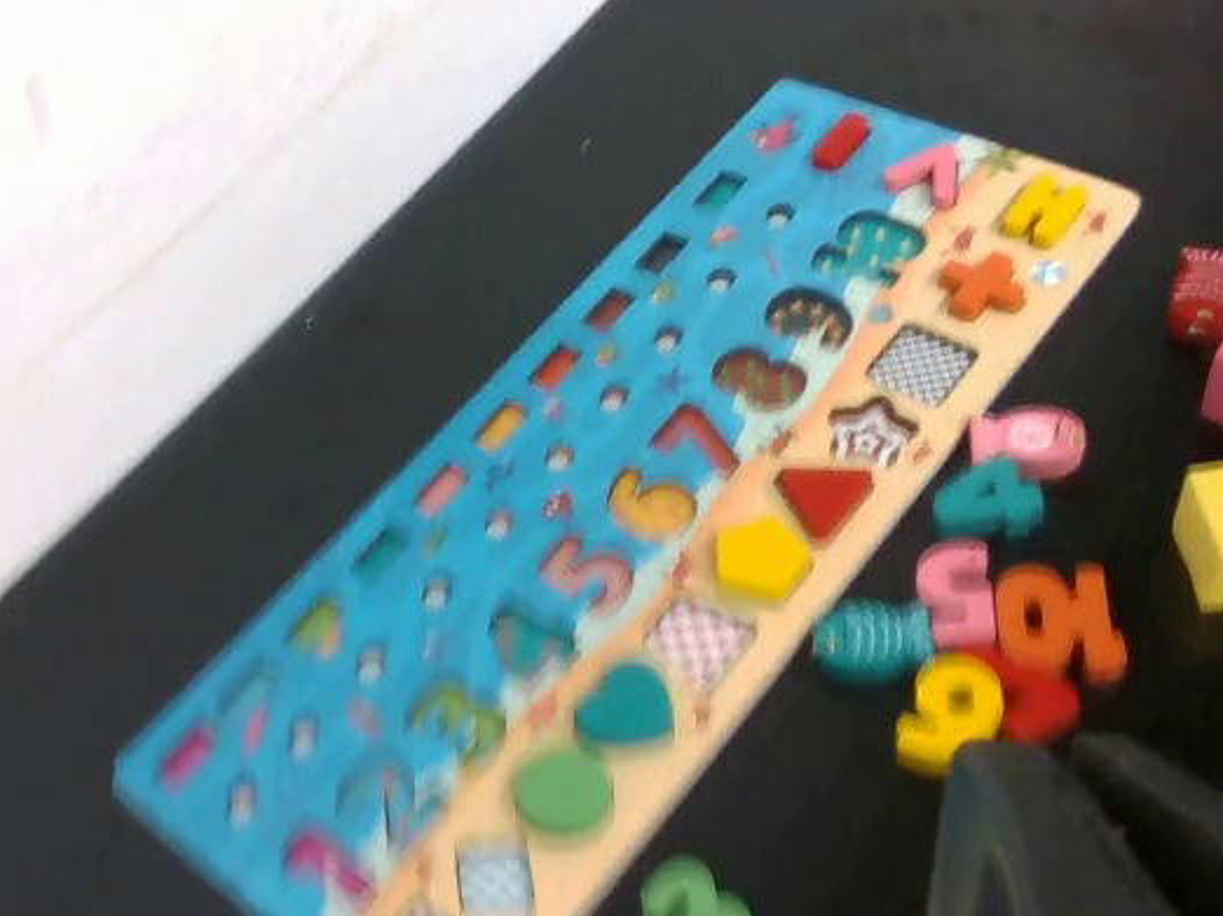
**Question:** Turn the image a quarter turn anticlockwise: which of the teal heart @ 626,711 or the yellow block @ 1214,514 is then nearer the right-hand edge?
[a] the teal heart
[b] the yellow block
**Answer:** [a]

**Question:** Which side edge of the image does the teal fish @ 865,643 manage to be nearer to than the yellow block @ 1214,514, right or left?
[a] left
[b] right
**Answer:** [a]

**Question:** Which direction, left or right, would the yellow block @ 1214,514 need to go to end up on the other side of the teal heart @ 626,711 as seen by the camera?
[a] right
[b] left
**Answer:** [b]

**Question:** Which way should the wrist camera pan, left or right, to push the board @ 413,771 out of the image soonest?
[a] left
[b] right
**Answer:** [b]

